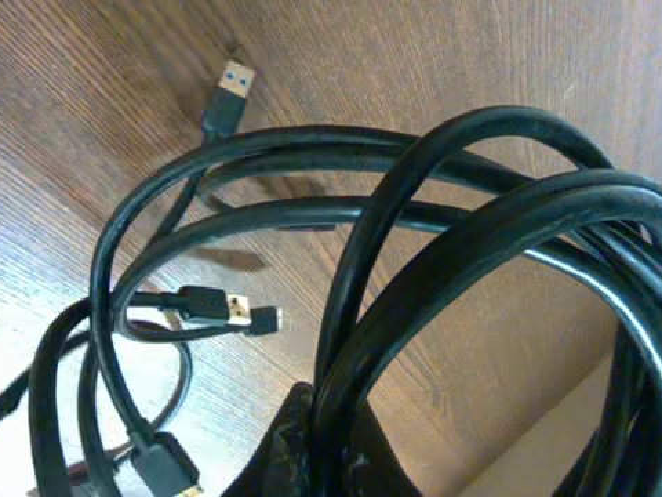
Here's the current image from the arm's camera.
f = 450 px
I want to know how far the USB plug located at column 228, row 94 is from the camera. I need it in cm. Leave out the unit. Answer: 19.6
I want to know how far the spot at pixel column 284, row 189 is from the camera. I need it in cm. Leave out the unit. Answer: 24.6
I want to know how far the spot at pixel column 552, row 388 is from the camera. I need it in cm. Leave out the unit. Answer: 75.5
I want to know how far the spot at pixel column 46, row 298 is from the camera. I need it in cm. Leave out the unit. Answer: 20.8
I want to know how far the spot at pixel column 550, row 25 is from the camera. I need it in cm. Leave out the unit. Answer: 28.0
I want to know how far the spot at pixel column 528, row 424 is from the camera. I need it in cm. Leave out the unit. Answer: 81.4
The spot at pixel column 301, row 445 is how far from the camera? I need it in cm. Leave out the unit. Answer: 6.7
